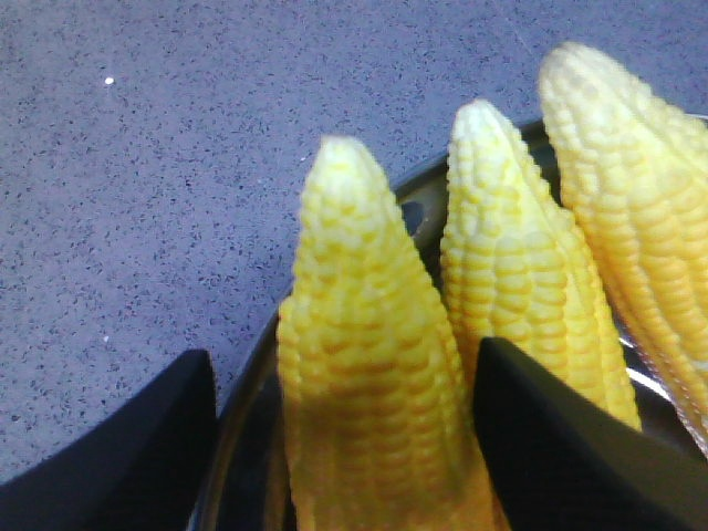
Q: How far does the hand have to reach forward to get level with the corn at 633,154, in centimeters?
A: 2.3 centimeters
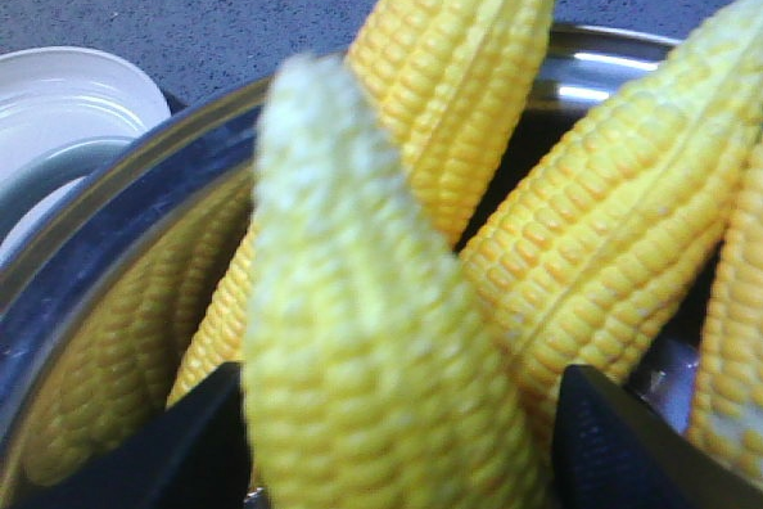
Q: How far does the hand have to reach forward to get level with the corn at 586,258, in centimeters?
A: 0.8 centimeters
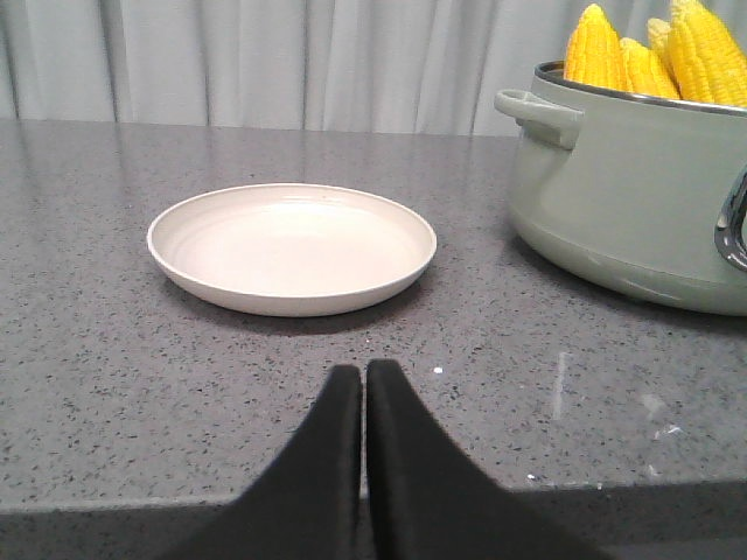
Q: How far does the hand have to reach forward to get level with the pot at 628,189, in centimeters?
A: 23.5 centimeters
